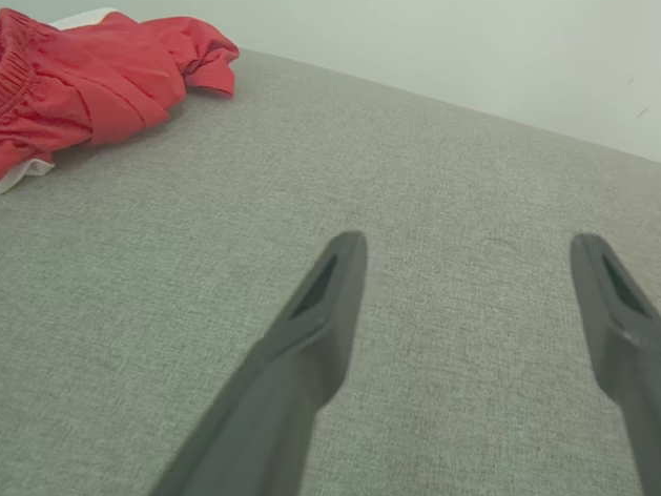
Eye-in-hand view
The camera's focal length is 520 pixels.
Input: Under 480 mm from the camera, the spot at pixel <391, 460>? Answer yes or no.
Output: Yes
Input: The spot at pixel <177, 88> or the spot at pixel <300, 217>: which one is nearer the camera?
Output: The spot at pixel <300, 217>
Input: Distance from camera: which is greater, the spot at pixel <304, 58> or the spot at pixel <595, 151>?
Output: The spot at pixel <304, 58>
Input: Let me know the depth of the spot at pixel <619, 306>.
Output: 77 mm
